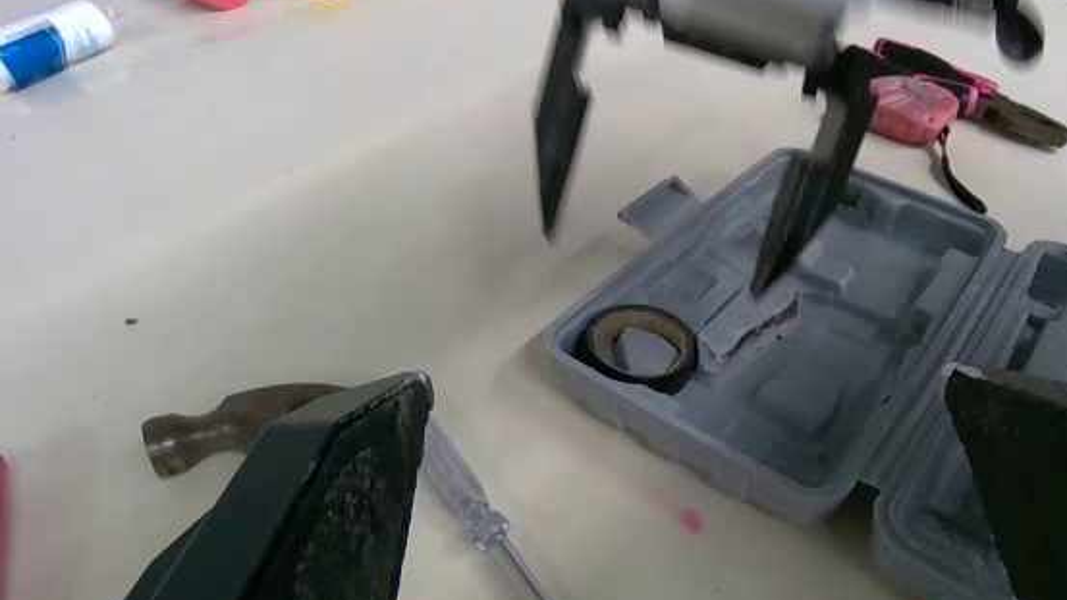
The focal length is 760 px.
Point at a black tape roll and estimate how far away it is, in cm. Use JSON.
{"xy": [593, 348], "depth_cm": 26.6}
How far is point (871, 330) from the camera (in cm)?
28.8
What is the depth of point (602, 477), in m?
0.241
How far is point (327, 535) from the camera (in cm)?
6.8
